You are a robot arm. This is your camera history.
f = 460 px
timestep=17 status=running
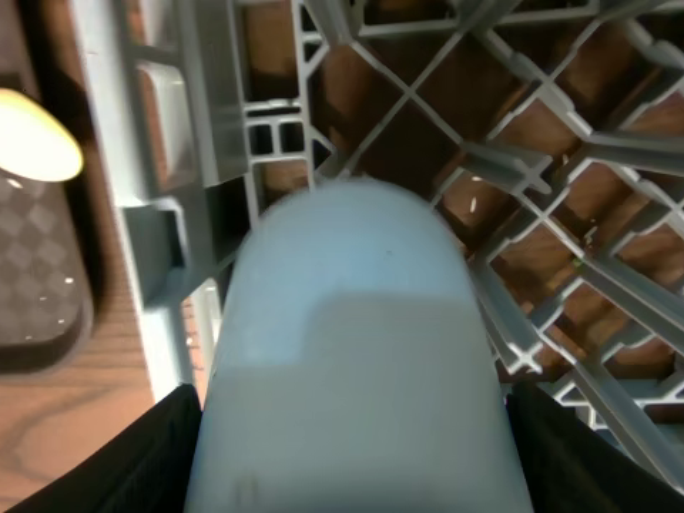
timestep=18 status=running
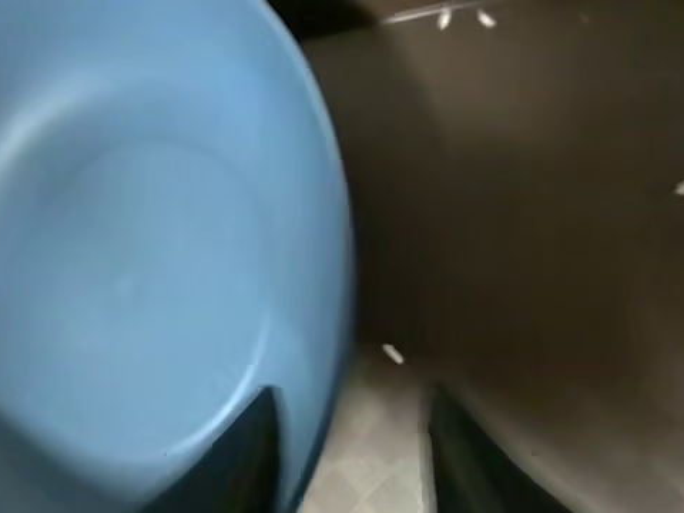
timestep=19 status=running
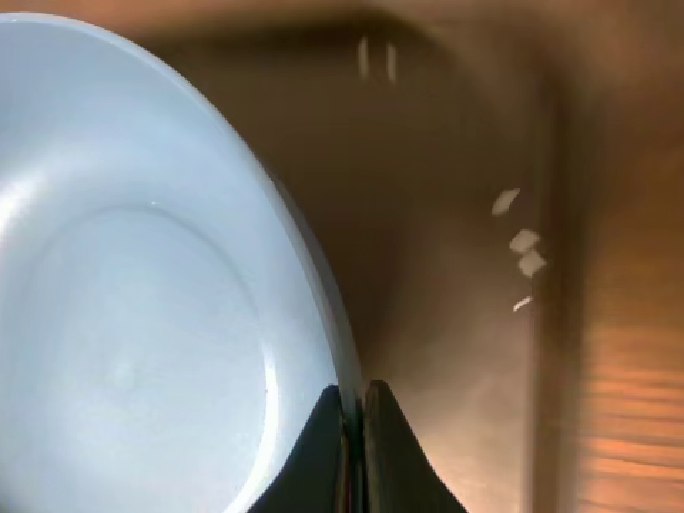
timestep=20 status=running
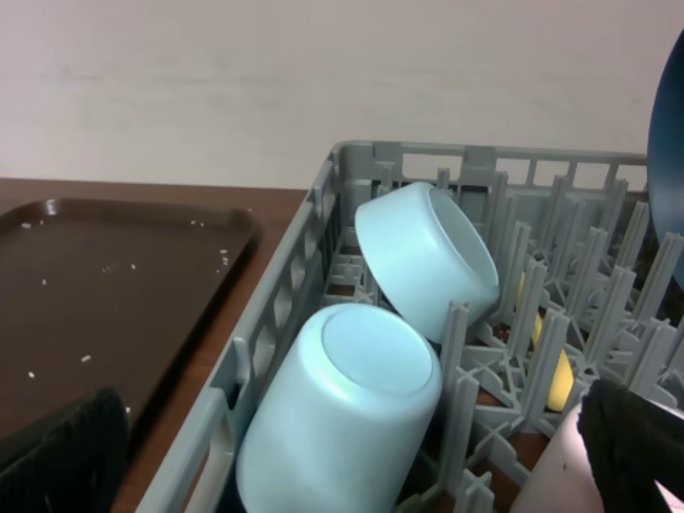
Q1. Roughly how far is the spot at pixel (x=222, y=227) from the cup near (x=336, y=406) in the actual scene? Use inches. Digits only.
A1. 16.0

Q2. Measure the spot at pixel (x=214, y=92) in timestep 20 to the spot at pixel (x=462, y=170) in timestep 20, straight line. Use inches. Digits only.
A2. 12.7

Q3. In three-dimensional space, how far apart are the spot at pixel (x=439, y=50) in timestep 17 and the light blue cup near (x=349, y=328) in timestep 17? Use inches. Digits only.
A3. 5.9

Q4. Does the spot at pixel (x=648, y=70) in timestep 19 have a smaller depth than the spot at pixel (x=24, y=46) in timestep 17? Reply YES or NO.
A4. YES

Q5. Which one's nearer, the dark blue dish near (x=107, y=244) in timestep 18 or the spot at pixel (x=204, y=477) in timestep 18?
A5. spot at pixel (x=204, y=477) in timestep 18

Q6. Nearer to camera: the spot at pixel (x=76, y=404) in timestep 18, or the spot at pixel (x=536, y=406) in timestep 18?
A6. spot at pixel (x=536, y=406) in timestep 18

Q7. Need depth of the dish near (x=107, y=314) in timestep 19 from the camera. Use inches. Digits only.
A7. 6.4

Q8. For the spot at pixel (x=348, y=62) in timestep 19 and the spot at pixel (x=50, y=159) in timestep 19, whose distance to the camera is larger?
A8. spot at pixel (x=348, y=62) in timestep 19

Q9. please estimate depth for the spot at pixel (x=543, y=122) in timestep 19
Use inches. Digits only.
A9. 6.6

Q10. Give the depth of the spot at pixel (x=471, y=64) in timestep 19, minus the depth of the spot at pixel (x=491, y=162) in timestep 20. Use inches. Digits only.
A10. -11.7

